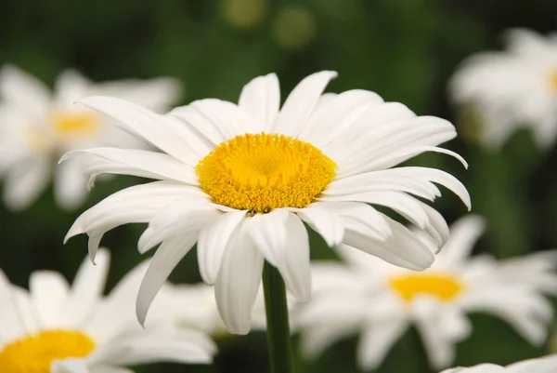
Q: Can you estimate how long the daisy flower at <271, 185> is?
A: Best guess, 7.4 centimetres.
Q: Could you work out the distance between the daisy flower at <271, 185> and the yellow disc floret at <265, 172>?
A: Approximately 0.6 centimetres.
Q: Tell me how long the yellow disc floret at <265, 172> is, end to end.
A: About 2.7 centimetres, I think.
